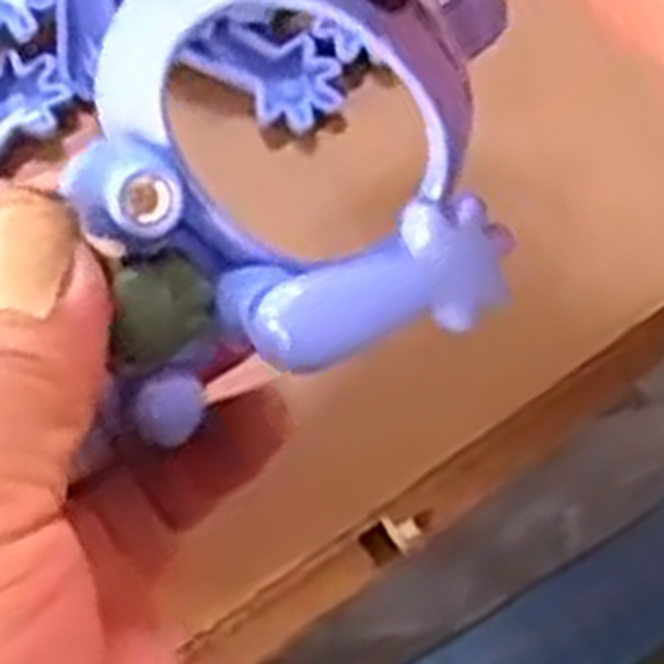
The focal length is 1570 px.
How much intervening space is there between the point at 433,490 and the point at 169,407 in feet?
0.273

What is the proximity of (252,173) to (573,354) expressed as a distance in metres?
0.073

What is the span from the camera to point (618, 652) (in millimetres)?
307

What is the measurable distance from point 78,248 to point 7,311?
0.046ft

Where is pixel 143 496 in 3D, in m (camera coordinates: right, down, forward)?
(-0.031, 0.027, 0.262)

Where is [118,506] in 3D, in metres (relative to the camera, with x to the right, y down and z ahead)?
(-0.035, 0.028, 0.259)

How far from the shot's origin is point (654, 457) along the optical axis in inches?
15.13

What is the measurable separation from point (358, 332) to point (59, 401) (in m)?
0.045

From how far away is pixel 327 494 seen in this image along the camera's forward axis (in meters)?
0.290

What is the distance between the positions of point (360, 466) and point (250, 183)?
0.062 meters

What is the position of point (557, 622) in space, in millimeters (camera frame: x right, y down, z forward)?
(43, 55, 305)

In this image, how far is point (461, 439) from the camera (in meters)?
0.294

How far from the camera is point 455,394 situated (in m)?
0.299

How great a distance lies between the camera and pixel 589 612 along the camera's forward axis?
0.308m

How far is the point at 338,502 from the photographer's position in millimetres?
290

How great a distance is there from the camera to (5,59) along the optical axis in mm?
306

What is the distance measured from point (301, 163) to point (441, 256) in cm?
9.2

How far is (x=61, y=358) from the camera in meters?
0.211
